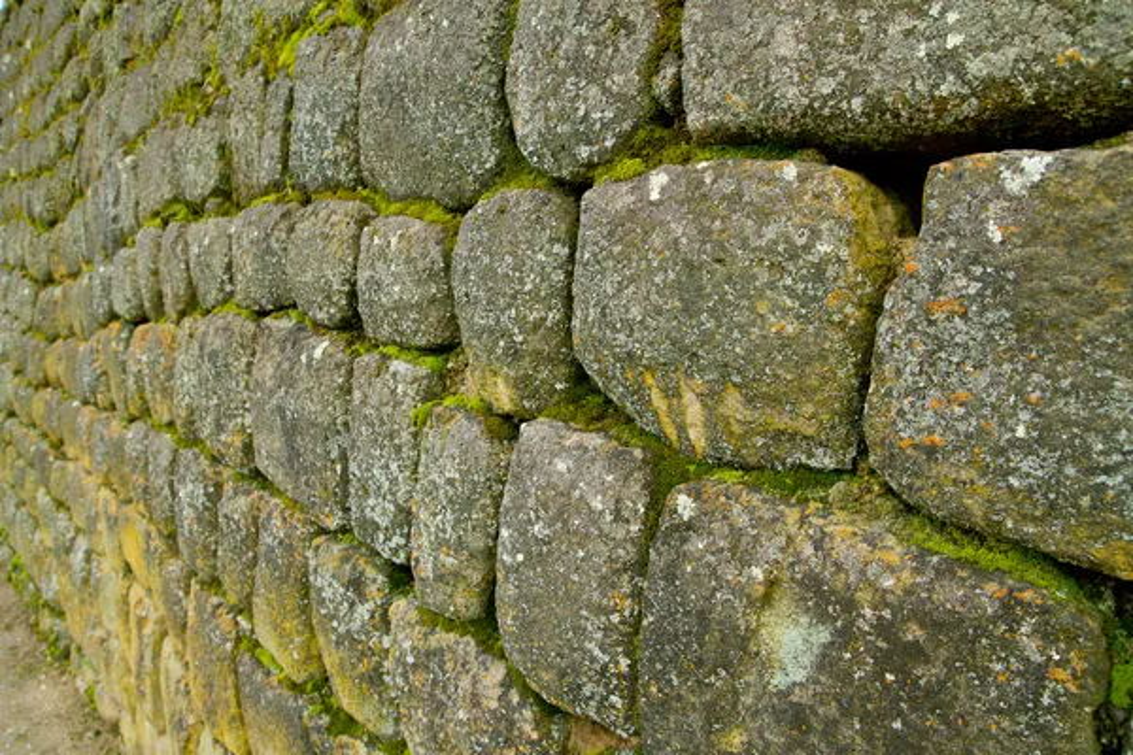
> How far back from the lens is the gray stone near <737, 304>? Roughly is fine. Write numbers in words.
One hundred nineteen centimetres
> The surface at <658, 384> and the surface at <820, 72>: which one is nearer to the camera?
The surface at <820, 72>
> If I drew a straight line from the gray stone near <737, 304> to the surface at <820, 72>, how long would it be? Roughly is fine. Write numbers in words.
Twenty-seven centimetres
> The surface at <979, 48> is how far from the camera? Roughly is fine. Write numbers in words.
One hundred one centimetres
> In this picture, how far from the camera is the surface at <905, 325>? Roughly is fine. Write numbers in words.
One hundred six centimetres
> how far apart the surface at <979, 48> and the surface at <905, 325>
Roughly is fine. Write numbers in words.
Twenty-eight centimetres
